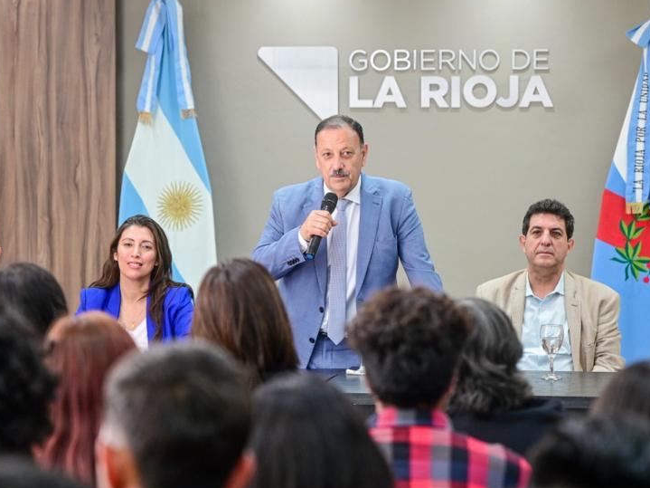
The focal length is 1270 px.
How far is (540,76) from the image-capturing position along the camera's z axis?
7.51 meters

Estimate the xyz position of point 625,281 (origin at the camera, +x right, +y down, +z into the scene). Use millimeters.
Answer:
(1706, 211, 7165)

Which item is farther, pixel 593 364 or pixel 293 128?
pixel 293 128

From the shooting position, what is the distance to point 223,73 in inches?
306

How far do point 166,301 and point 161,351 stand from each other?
335 cm

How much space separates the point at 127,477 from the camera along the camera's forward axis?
5.78 feet

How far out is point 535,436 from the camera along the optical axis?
307cm

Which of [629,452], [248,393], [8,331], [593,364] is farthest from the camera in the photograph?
[593,364]

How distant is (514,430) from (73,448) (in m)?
1.08

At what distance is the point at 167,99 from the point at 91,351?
5.03 meters

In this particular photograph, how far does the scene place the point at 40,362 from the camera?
7.34 feet

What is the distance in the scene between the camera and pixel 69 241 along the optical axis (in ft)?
25.2

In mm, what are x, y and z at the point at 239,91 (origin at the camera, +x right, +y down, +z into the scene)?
(-525, -929, 7765)

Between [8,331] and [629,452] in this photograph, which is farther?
[8,331]

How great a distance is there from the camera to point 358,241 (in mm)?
5584

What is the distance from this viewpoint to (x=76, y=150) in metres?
7.66

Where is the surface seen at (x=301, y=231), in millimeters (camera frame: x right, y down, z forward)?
(-96, -52, 5167)

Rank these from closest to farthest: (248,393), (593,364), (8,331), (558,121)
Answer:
1. (248,393)
2. (8,331)
3. (593,364)
4. (558,121)

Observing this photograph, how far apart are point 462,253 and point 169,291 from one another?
283 centimetres

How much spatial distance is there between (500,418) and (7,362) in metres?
1.35

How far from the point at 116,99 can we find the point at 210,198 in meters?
0.88

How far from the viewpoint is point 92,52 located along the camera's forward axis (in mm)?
7619

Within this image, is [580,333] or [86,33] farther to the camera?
[86,33]
